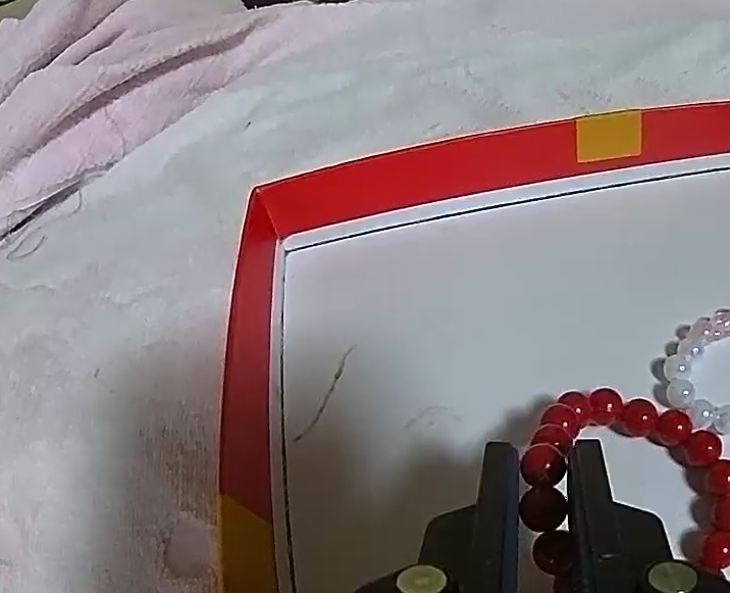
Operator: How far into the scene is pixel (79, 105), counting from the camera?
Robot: 33.0 cm
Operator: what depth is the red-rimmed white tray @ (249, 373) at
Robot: 16.9 cm
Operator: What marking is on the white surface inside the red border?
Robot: There is a thin, dark, slanted line on it.
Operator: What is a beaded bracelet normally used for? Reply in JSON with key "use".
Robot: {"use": "worn around the wrist as jewelry"}
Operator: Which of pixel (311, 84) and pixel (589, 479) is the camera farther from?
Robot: pixel (311, 84)
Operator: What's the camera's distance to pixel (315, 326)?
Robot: 19.5 cm
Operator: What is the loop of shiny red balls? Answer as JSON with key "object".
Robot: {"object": "beaded bracelet"}
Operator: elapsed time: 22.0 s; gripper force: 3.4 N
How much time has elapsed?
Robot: The elapsed time is 22.0 s.
